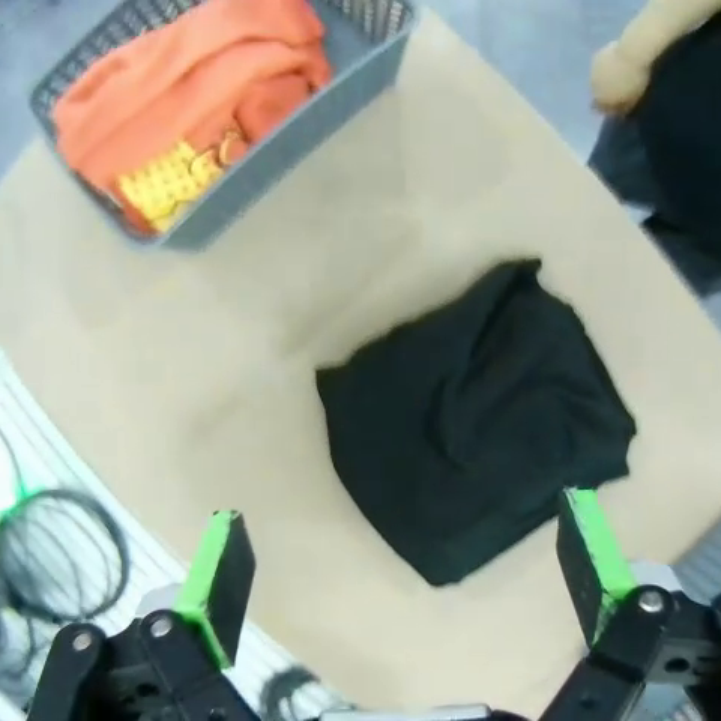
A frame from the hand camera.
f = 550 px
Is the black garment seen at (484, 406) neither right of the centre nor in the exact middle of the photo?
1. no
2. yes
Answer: 1
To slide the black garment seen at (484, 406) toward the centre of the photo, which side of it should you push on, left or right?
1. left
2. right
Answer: 2
